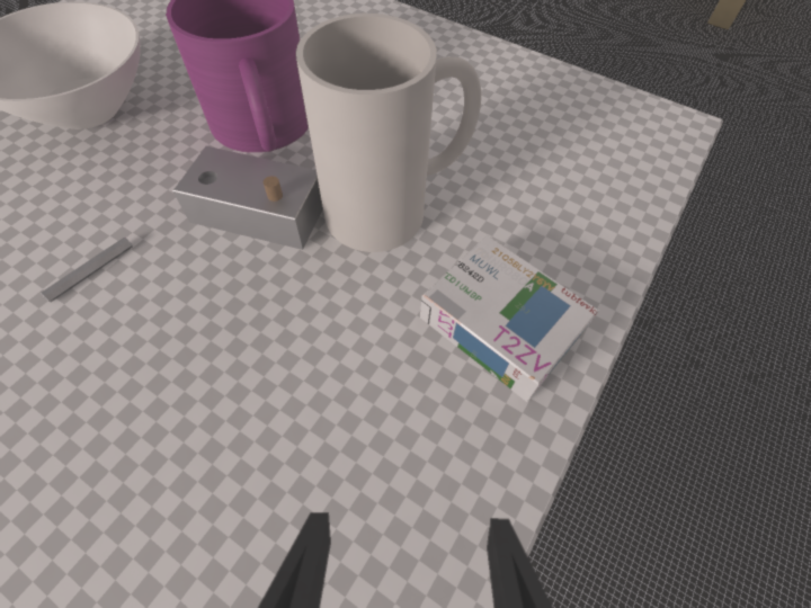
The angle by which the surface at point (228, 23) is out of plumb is 0 deg.
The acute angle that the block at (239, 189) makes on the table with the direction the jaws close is 14 deg.
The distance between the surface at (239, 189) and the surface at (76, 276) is 10.7 cm.
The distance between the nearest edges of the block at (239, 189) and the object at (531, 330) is 8.8 cm.
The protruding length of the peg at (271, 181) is 1.2 cm.
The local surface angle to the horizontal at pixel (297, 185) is 0 deg.
